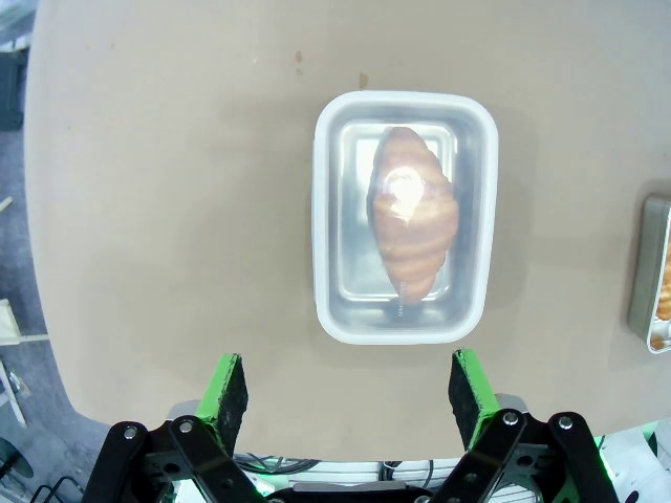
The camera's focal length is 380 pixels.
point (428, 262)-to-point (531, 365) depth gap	7 centimetres
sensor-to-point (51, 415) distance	148 centimetres
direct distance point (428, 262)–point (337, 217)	9 centimetres
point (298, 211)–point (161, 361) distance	22 centimetres
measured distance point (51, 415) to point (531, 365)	216 centimetres
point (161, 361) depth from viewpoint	38 centimetres
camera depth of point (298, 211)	33 centimetres
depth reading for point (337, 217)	33 centimetres
